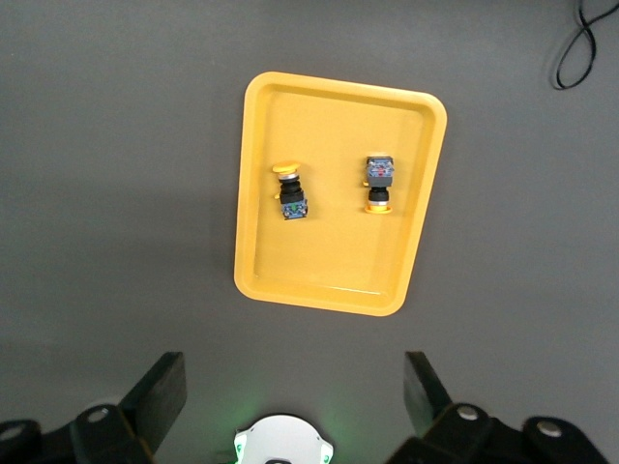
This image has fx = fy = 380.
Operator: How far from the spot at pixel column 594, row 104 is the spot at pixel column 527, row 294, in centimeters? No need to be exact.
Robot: Around 29 centimeters.
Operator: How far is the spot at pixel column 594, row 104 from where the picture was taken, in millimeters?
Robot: Around 493 millimeters.
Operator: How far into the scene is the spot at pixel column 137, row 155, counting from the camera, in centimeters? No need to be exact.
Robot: Around 55 centimeters.
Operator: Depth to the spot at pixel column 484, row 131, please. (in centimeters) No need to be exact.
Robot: Around 51 centimeters.
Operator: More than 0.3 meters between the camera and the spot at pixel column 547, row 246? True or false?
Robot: True.
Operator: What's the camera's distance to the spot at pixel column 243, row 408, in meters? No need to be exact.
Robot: Around 0.70 meters.
